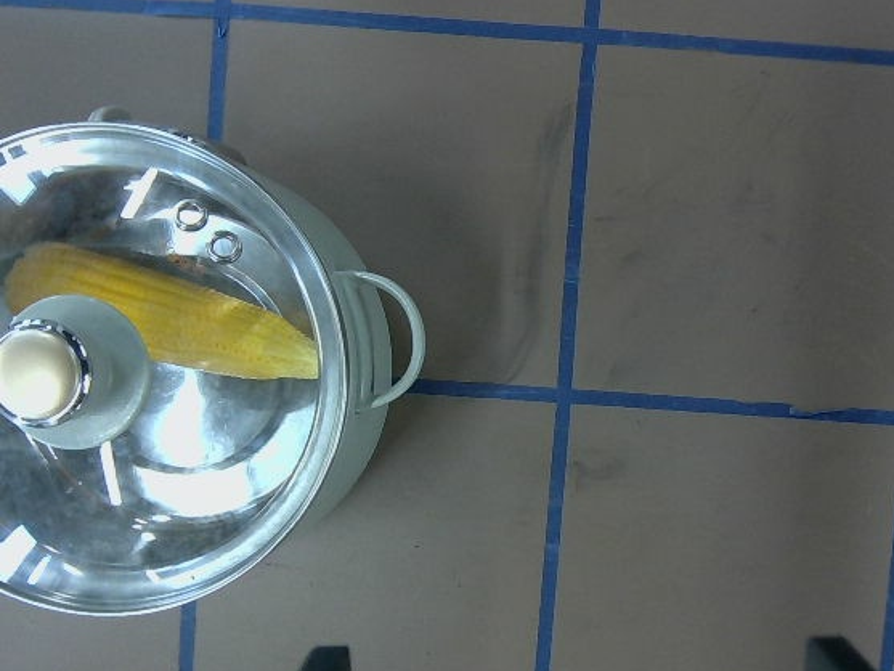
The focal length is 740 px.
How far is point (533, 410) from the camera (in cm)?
50.3
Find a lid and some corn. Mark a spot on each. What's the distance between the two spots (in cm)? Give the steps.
Lid: pixel (172, 381), depth ≈ 42.7 cm
Corn: pixel (195, 326), depth ≈ 40.2 cm
Offset across the image ≈ 3.8 cm
Depth offset = 42.7 - 40.2 = 2.5 cm
Straight-line distance = sqrt(offset across the image^2 + depth offset^2) = sqrt(3.8^2 + 2.5^2) = 4.5 cm
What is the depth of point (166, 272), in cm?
41.5
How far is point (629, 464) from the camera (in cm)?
50.6
